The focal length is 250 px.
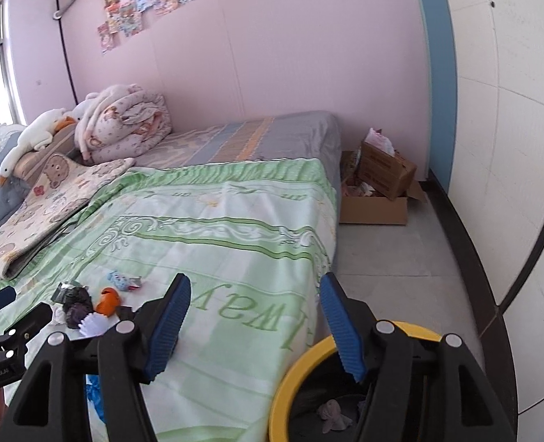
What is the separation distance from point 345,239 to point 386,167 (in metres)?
0.44

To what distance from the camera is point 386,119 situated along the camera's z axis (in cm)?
135.8

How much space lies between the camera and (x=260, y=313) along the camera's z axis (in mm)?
381

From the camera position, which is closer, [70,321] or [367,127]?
[70,321]

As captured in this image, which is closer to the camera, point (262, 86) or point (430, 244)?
point (430, 244)

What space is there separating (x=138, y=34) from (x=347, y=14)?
4.874 feet

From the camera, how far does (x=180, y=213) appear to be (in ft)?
2.20

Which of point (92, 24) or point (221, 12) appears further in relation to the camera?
point (92, 24)

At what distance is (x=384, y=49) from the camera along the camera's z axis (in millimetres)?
1104

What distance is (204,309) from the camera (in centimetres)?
38.4

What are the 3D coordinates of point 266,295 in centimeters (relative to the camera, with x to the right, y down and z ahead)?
(-0.8, 12.5, 40.9)

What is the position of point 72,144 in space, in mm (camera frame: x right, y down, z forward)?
(-1410, -533, 1315)

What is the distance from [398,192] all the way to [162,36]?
1.87 m

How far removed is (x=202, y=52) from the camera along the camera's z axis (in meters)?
1.36

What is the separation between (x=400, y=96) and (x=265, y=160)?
40.42 inches

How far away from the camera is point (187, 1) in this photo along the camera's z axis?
3.695 ft

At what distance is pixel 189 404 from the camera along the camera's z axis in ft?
0.81

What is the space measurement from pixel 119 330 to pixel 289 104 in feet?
5.28

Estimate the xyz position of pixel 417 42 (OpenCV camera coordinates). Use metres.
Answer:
(0.870, -1.016, 1.000)

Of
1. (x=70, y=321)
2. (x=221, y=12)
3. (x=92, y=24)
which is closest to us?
(x=70, y=321)

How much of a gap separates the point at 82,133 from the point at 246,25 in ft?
4.20

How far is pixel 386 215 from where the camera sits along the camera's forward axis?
4.303 ft

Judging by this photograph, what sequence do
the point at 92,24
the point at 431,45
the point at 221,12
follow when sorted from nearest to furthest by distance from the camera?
the point at 431,45 → the point at 221,12 → the point at 92,24
